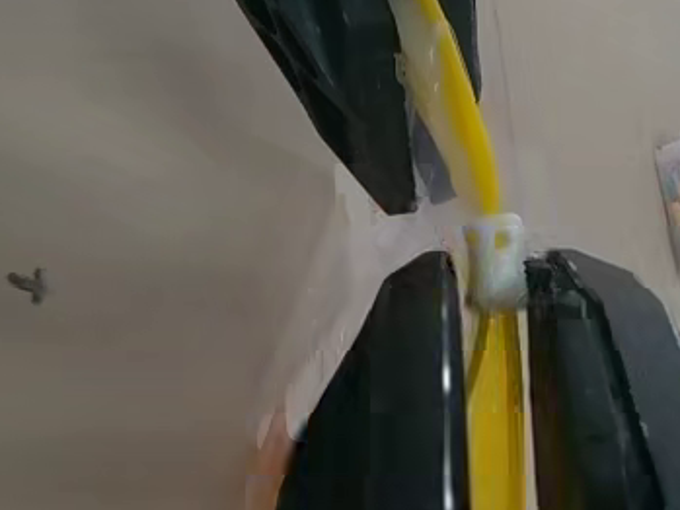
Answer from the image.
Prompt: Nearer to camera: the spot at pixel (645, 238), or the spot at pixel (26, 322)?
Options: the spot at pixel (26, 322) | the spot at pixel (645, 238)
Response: the spot at pixel (26, 322)

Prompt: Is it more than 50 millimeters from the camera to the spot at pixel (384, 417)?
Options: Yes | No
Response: Yes

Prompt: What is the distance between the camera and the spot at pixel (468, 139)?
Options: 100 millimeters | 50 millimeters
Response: 100 millimeters

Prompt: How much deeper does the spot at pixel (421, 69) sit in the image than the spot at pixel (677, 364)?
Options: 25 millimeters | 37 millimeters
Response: 37 millimeters

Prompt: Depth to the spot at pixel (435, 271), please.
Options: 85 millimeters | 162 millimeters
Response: 85 millimeters

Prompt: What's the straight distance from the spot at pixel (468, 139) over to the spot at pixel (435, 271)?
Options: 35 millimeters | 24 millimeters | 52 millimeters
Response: 24 millimeters

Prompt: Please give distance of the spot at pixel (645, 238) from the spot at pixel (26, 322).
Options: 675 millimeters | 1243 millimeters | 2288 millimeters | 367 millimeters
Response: 367 millimeters

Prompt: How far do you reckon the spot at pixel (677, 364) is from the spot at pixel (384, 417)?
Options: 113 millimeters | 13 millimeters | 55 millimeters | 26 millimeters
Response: 26 millimeters

